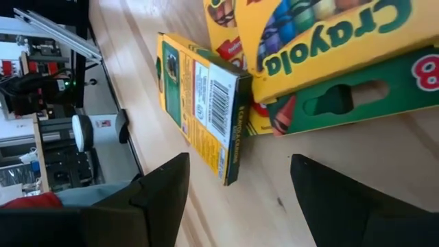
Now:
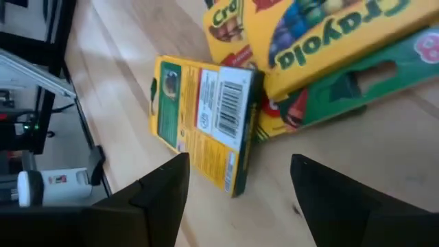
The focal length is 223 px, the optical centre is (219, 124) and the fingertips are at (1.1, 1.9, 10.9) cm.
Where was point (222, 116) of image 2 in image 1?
[213, 113]
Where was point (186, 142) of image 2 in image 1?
[188, 126]
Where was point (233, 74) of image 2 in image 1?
[221, 75]
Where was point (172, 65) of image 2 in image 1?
[171, 48]
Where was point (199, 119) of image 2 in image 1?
[196, 109]
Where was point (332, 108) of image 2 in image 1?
[317, 122]
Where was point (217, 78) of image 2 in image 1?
[208, 75]
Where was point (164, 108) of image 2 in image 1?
[169, 87]
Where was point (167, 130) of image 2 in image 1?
[173, 109]
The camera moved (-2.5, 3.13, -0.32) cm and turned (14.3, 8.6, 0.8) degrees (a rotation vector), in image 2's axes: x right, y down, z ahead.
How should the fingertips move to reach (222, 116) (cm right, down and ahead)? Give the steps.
Match in image 1: (213, 113)
Lens distortion: small
Without the rotation = (213, 113) rotated by (-14.3, -8.6, -0.8) degrees = (179, 170)
Shift in y = 170 − 116 = 54 px
Pixels from centre = 170 − 124 = 46 px
Depth = (focal length × move down − pixels from centre × move ahead) / shift = (223 × 3.13 − 46 × (-0.32)) / 54 = (697.99 − (-14.72)) / 54 = 712.71 / 54 = 13.2 cm
Right of the camera = (x − centre x) × depth / focal length = (222 − 219) × 13.2 / 223 = 0.2 cm
Down from the camera = (y − centre y) × depth / focal length = (116 − 124) × 13.2 / 223 = -0.5 cm
Offset = (right, down, depth) − fingertips = (0.2, -0.5, 13.2) − (1.1, 1.9, 10.9) = (-0.9, -2.4, 2.3) cm
Between the fingers? no
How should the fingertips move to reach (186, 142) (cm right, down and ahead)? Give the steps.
Match in image 1: (188, 126)
Lens distortion: small
Without the rotation = (188, 126) rotated by (-14.3, -8.6, -0.8) degrees = (151, 185)
Shift in y = 185 − 142 = 43 px
Pixels from centre = 185 − 124 = 61 px
Depth = (focal length × move down − pixels from centre × move ahead) / shift = (223 × 3.13 − 61 × (-0.32)) / 43 = (697.99 − (-19.52)) / 43 = 717.51 / 43 = 16.7 cm
Right of the camera = (x − centre x) × depth / focal length = (186 − 219) × 16.7 / 223 = -2.5 cm
Down from the camera = (y − centre y) × depth / focal length = (142 − 124) × 16.7 / 223 = 1.3 cm
Offset = (right, down, depth) − fingertips = (-2.5, 1.3, 16.7) − (1.1, 1.9, 10.9) = (-3.6, -0.6, 5.8) cm
Between the fingers? no
